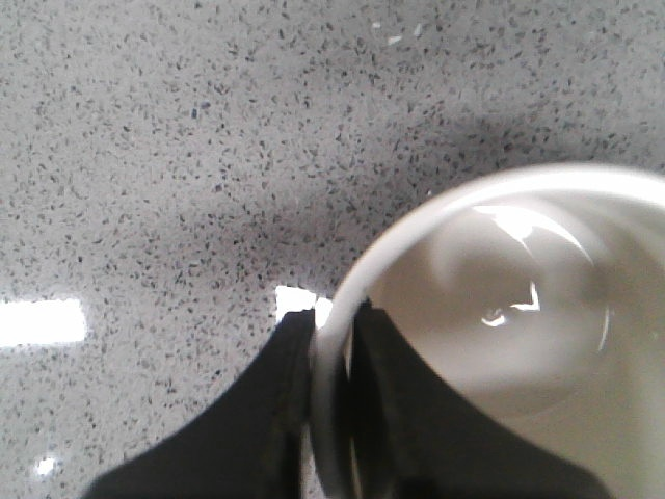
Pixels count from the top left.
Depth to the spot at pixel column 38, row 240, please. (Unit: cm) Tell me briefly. Somewhere near 20 cm.
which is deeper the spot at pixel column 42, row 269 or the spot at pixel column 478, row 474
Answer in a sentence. The more distant is the spot at pixel column 42, row 269.
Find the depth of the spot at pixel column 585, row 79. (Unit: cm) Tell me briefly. Approximately 17 cm.
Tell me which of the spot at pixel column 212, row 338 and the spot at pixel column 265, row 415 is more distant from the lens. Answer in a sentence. The spot at pixel column 212, row 338, it's more distant.
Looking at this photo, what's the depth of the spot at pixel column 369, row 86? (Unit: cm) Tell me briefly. Somewhere near 18 cm.
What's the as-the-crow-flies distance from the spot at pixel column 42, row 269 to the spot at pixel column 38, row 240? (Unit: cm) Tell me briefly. Straight line: 1 cm.
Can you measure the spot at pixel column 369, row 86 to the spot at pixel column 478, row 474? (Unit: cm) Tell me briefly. Roughly 14 cm.
